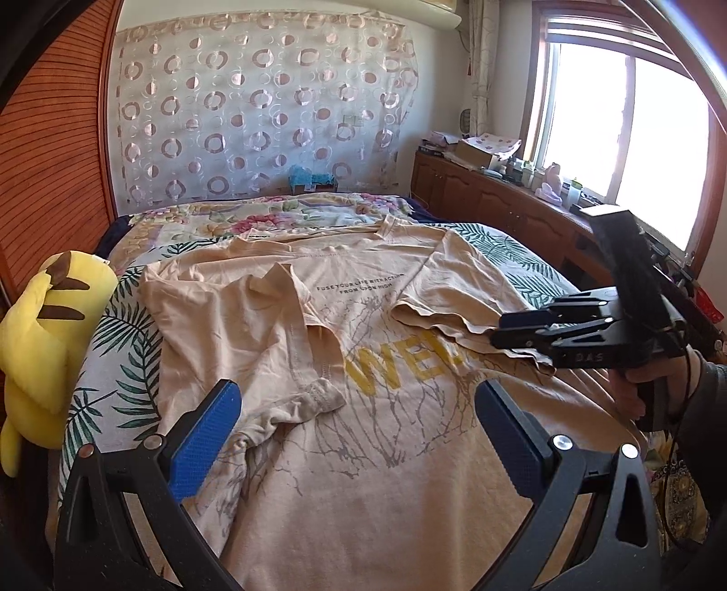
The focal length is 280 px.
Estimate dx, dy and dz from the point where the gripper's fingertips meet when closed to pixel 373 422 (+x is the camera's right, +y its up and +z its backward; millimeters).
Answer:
(12, -45, -49)

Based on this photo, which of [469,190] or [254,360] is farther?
[469,190]

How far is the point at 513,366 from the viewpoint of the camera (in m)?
0.225

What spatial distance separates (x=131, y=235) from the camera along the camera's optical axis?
2.576ft

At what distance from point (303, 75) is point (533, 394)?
84.17 inches

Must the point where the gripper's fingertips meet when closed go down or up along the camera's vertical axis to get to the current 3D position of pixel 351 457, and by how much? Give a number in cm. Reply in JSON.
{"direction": "down", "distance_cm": 6.1}

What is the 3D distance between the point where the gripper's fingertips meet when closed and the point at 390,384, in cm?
8.4

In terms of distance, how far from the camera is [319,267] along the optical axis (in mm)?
325

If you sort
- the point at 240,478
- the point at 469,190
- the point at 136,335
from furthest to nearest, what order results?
the point at 469,190, the point at 136,335, the point at 240,478

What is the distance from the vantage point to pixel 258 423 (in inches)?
6.12

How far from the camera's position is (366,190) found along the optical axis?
212.7 cm

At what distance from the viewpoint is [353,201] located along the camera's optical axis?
4.400 feet

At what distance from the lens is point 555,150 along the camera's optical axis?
1385mm

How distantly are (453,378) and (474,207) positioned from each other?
175.5 centimetres

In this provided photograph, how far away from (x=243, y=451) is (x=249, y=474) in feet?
0.050

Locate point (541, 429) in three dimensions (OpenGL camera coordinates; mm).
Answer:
(59, -39, -69)

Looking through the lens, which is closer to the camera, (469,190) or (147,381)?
(147,381)

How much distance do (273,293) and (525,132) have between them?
2.171 metres

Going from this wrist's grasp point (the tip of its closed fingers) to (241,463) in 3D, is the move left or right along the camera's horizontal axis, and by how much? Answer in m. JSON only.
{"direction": "left", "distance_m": 0.069}

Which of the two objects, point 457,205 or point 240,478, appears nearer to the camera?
point 240,478

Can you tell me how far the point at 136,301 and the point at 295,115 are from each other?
6.304 ft

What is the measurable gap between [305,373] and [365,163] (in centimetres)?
214.0

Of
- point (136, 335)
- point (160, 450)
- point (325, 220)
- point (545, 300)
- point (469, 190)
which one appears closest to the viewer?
point (160, 450)

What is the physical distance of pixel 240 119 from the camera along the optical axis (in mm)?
1493

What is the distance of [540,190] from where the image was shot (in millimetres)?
1279

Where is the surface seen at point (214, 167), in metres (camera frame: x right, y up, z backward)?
(-1.004, 0.972, -1.626)

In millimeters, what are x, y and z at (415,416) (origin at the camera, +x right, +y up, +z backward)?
(42, -79, -186)
